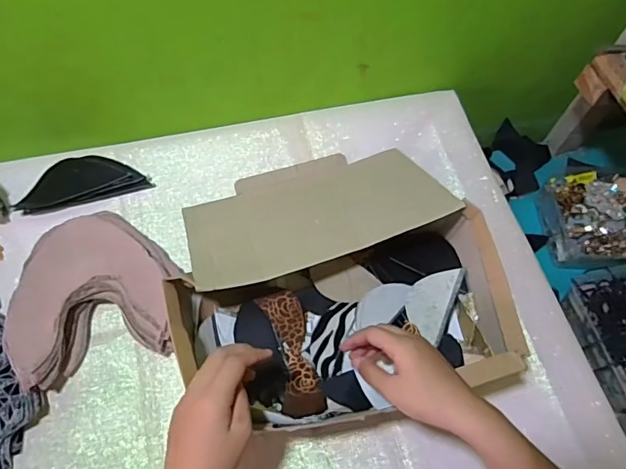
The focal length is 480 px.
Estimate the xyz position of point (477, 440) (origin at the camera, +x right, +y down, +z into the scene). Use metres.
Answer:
(0.130, 0.163, 0.382)

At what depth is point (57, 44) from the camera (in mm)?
541

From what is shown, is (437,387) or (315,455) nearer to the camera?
(437,387)

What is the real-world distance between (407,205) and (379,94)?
24.6 centimetres

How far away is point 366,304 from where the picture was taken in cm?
56.5

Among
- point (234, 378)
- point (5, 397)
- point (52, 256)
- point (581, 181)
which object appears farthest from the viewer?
point (581, 181)

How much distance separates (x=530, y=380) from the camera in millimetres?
559

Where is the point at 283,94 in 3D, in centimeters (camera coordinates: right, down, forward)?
(-4.1, -19.9, 68.5)

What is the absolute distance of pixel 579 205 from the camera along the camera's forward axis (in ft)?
2.474

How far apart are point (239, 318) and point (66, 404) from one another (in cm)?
21.1

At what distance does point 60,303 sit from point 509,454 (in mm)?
477

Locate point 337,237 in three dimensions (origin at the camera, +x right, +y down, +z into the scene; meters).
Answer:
(0.028, 0.003, 0.552)

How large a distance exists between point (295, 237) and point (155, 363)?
0.220 m

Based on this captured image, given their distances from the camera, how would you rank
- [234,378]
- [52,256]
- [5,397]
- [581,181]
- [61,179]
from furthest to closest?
1. [581,181]
2. [61,179]
3. [52,256]
4. [5,397]
5. [234,378]

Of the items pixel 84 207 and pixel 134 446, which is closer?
pixel 134 446

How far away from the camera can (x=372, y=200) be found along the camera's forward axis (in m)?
0.597

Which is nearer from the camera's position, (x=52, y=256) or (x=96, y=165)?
(x=52, y=256)

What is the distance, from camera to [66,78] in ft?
1.888

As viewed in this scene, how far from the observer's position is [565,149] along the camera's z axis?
0.865 meters

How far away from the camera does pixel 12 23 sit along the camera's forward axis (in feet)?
1.673

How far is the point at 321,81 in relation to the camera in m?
0.679

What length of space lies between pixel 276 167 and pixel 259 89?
10.9cm

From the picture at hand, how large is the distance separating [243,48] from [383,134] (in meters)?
0.233
